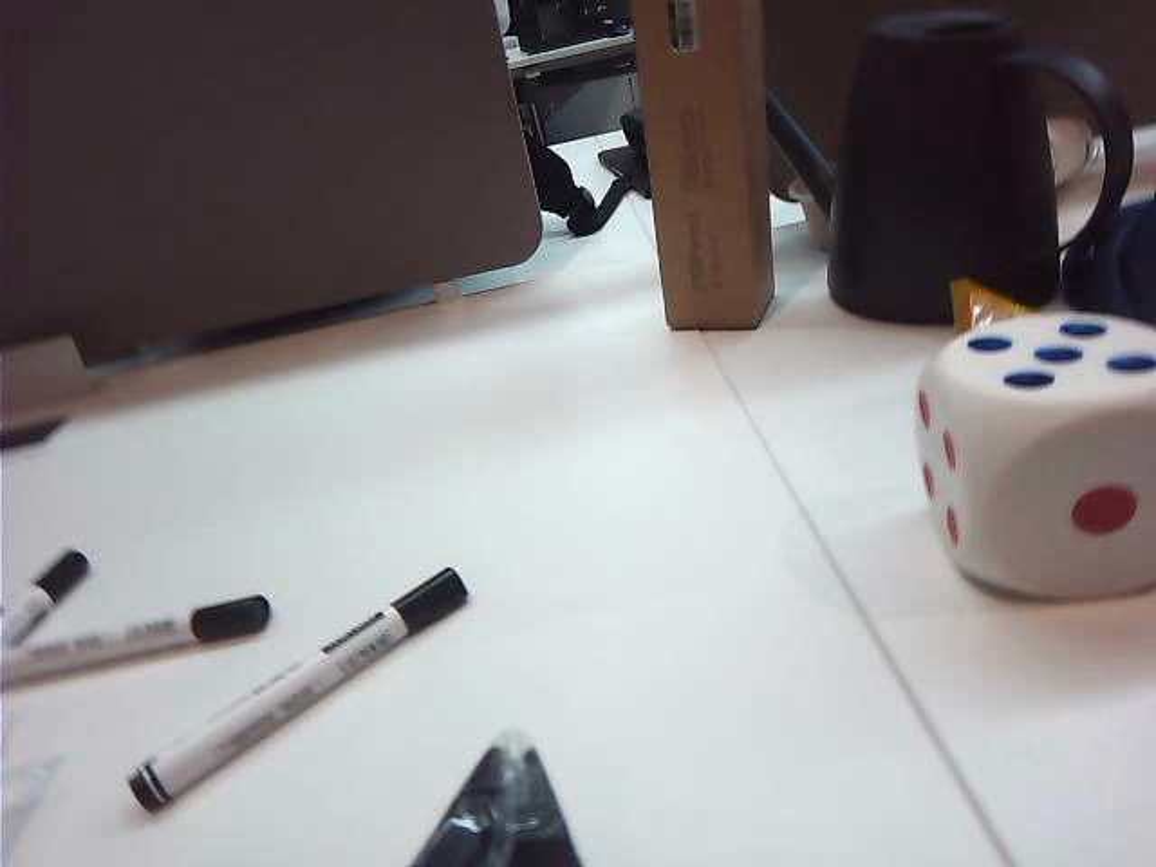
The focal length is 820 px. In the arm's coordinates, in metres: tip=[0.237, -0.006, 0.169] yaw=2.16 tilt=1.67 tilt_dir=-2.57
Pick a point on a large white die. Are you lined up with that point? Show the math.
Large white die: at (1037, 452)
Going straight down, the gripper lands: below the picture
Error right in the picture ≈ 0.142 m
Error up in the picture ≈ 0.175 m
Picture right, in the arm's axes = (cos(yaw), sin(yaw)) = (cos(2.16), sin(2.16)) = (-0.556, 0.831)
Picture up, in the arm's axes = (-sin(yaw), cos(yaw)) = (-0.831, -0.556)
Move = error right × picture right + error up × picture up = 0.142 × (-0.556, 0.831) + 0.175 × (-0.831, -0.556) = (-0.224, 0.021) m
Target = tip + move = (0.237, -0.006) + (-0.224, 0.021) = (0.013, 0.015) m
Length of the move = √((-0.224)² + 0.021²) = 0.225 m
Lined up (within 0.02 m)? 0.225 ≥ 0.02, so no
